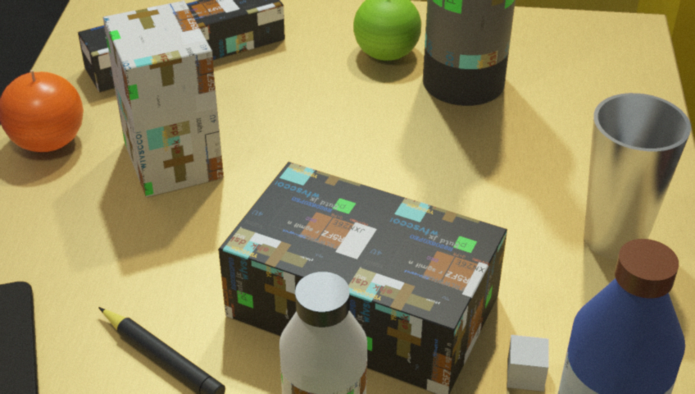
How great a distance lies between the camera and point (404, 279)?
2.311 feet

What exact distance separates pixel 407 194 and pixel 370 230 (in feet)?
0.455

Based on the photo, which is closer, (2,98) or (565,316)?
(565,316)

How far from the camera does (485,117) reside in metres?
0.948

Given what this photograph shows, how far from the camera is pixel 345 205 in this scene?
75.8 centimetres

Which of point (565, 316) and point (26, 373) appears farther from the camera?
point (565, 316)

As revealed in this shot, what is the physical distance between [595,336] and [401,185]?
1.103ft

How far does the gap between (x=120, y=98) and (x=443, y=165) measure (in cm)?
27.2

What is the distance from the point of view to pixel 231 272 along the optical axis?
73.6 centimetres

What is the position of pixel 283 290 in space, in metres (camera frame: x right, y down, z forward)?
(-0.043, 0.063, 0.723)

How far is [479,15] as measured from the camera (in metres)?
0.899

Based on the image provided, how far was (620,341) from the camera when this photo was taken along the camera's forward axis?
21.91 inches

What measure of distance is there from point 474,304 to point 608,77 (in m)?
0.373

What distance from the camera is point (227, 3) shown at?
1012 millimetres

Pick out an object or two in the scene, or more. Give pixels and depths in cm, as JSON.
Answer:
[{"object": "box", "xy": [165, 97], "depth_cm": 81.3}, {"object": "bottle", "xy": [323, 341], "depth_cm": 59.6}]

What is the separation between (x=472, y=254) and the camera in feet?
2.368

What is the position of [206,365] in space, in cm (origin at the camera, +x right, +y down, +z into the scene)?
(-9.7, 11.6, 73.8)
